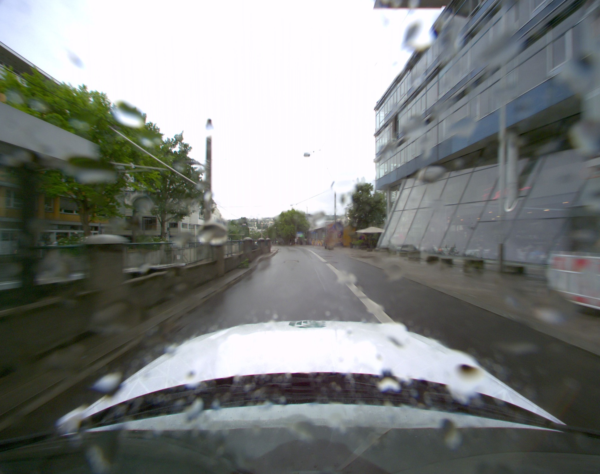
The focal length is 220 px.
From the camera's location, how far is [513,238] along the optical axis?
1265 cm

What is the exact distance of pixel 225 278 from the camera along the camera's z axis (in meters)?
7.81

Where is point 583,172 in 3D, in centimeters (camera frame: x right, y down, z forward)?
(528, -118, 425)

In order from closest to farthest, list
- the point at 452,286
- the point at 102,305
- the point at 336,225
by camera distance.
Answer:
1. the point at 102,305
2. the point at 452,286
3. the point at 336,225

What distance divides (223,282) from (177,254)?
78.6 inches

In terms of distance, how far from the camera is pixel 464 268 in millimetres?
10198

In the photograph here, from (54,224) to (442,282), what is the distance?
39.0 metres

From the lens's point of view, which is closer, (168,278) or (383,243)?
(168,278)

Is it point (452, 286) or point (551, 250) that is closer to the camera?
point (551, 250)

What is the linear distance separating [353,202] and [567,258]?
114 feet

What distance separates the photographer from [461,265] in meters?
11.7

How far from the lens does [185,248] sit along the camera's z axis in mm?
5986

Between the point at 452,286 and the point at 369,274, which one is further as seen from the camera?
the point at 369,274

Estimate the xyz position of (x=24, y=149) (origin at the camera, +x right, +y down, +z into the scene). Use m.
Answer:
(-3.28, -1.00, 2.63)

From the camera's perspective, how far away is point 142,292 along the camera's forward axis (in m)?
4.25

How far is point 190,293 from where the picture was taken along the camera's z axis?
5681 mm

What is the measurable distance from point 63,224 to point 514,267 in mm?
42049

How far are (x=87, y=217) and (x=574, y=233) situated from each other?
35.5m

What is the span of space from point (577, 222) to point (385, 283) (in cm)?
419

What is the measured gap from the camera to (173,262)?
5.38 metres

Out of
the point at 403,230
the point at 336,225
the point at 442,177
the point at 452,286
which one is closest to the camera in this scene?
the point at 452,286

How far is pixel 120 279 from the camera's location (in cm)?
355

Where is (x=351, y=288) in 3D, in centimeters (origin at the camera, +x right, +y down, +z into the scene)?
(136, 151, 647)
